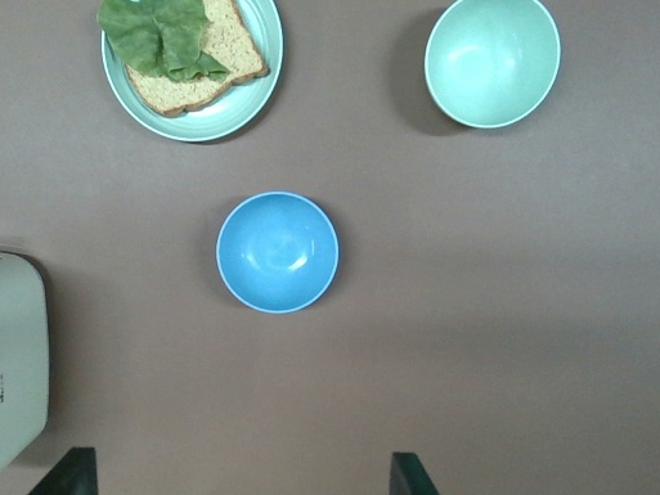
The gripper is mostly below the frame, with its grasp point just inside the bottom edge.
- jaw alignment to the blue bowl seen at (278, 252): Right 13 mm / up 70 mm.
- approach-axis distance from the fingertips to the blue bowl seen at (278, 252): 442 mm.
